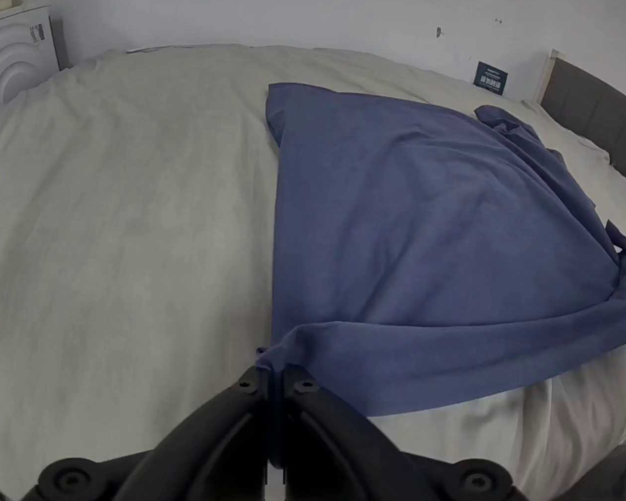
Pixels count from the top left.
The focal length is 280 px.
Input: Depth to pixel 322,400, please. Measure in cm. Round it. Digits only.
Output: 8
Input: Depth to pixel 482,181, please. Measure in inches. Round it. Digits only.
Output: 11
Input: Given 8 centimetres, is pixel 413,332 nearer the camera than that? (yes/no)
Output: No
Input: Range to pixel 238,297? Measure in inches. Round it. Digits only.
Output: 6
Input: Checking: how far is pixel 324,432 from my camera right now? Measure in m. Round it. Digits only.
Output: 0.07
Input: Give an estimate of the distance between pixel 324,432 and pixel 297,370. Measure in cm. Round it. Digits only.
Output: 4
